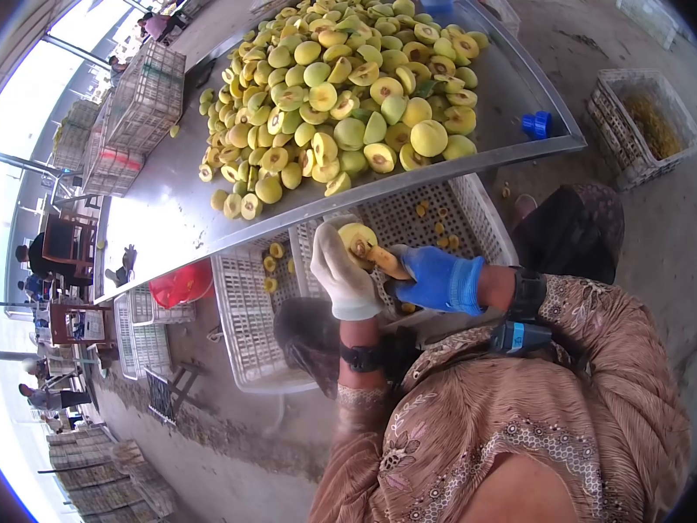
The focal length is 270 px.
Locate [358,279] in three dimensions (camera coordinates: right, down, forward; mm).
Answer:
(11, 20, 288)

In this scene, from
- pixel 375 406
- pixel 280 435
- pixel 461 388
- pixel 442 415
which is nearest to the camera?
pixel 442 415

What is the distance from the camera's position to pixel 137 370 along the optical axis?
101.0cm

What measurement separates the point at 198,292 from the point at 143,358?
67.3cm

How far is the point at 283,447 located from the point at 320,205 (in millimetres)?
1014

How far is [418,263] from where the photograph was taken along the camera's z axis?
10.95 inches

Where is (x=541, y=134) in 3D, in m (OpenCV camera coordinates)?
(0.336, -0.220, 0.337)

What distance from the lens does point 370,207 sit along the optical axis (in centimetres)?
89.6

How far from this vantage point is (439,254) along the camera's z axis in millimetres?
283

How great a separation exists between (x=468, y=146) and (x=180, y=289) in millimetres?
1022

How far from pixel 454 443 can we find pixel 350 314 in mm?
185

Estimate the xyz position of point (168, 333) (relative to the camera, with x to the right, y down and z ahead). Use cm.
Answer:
(-107.2, 43.2, 129.1)

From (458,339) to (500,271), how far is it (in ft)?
0.586

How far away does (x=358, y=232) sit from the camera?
1.015 feet

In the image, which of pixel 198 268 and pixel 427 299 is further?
pixel 198 268

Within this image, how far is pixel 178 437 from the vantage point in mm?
1142

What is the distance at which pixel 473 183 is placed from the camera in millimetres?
509

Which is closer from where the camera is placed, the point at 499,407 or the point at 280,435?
the point at 499,407

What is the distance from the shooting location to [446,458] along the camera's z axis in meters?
0.182

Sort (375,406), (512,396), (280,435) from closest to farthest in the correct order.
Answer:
1. (512,396)
2. (375,406)
3. (280,435)

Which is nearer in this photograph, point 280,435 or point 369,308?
point 369,308

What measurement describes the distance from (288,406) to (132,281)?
33.20 inches

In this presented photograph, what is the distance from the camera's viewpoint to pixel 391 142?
1.463 ft
